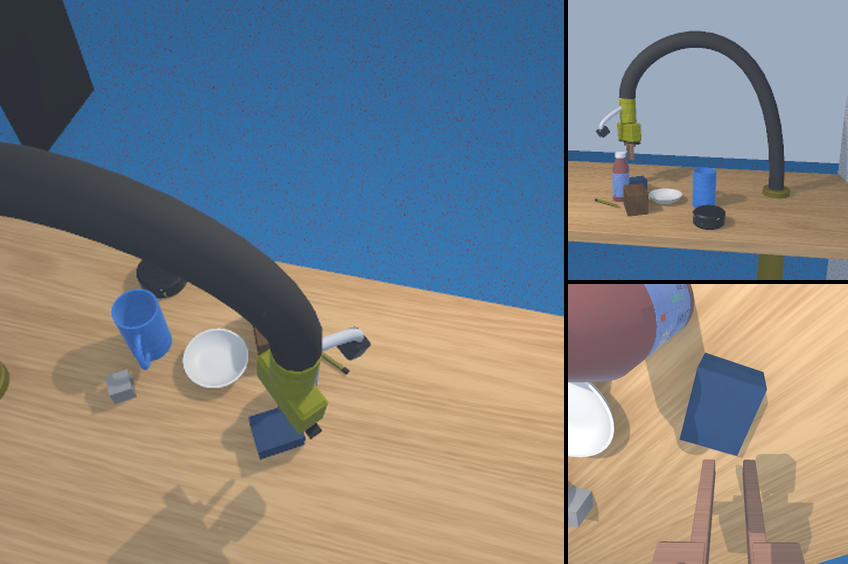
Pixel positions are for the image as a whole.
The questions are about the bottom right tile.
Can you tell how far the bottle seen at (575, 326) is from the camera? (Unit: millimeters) 68 mm
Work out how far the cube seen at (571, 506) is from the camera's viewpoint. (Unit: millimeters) 290 mm
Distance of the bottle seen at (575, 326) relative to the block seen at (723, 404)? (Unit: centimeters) 11.8 cm
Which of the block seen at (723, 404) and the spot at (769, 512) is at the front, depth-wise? the block seen at (723, 404)
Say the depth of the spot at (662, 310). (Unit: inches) 4.2 in
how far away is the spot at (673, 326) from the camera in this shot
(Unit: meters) 0.129 m
